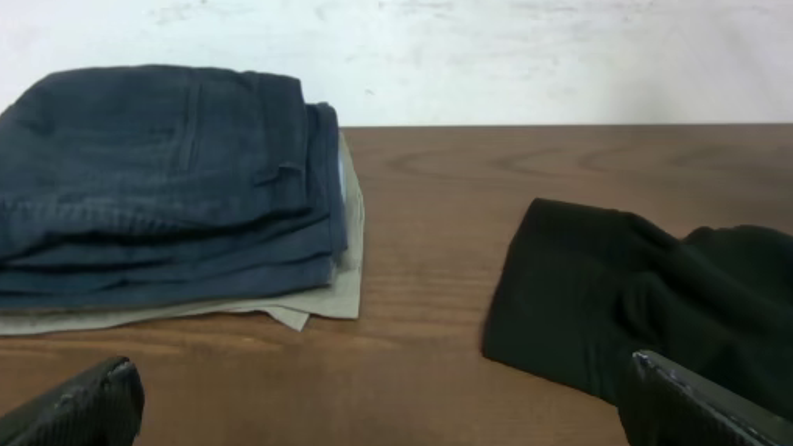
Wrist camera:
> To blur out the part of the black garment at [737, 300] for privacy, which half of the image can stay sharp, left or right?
Left
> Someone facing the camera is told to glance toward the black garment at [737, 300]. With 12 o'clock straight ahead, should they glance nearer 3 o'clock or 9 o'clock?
9 o'clock
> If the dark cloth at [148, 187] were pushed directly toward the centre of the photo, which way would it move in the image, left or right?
Right
